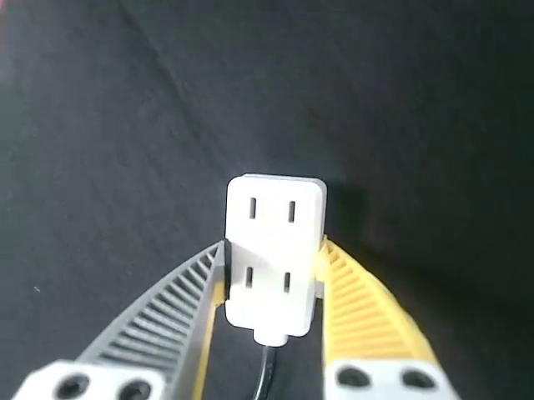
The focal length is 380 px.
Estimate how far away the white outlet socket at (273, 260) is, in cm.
12.8
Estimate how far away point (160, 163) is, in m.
0.180
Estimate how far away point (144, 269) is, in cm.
19.2
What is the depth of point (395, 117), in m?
0.144
